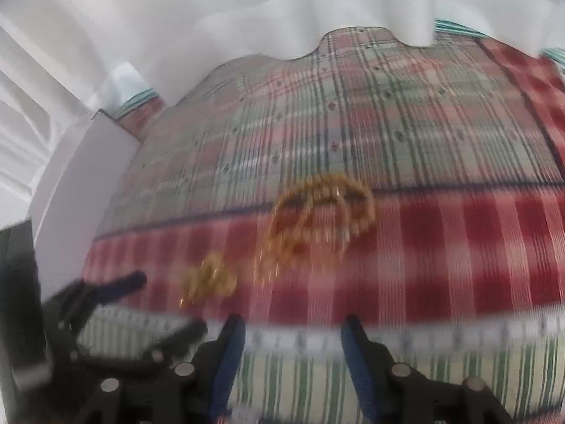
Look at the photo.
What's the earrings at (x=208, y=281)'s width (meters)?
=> 0.031 m
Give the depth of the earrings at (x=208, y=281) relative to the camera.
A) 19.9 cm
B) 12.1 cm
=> A
